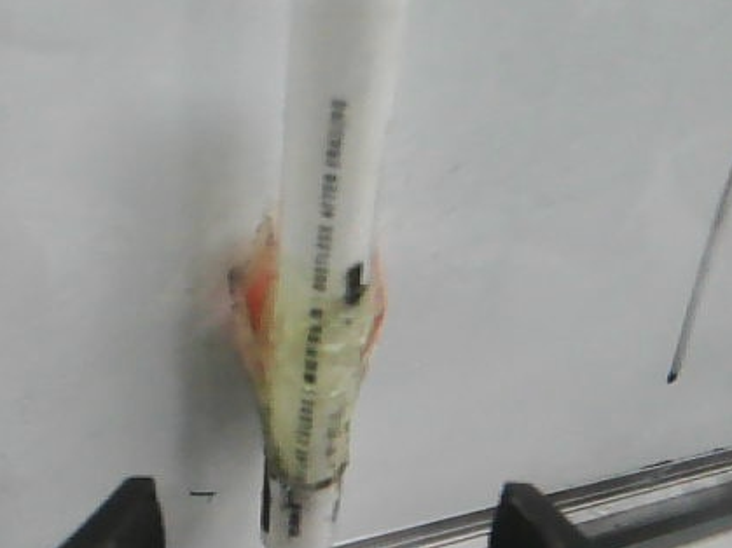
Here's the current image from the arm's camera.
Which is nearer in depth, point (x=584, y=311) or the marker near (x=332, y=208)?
The marker near (x=332, y=208)
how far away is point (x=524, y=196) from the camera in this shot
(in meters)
0.170 meters
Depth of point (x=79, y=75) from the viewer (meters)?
0.119 meters
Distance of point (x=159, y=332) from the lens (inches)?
5.7 inches
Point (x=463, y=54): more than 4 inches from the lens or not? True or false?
True
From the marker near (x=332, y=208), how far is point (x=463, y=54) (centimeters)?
4.3 centimeters
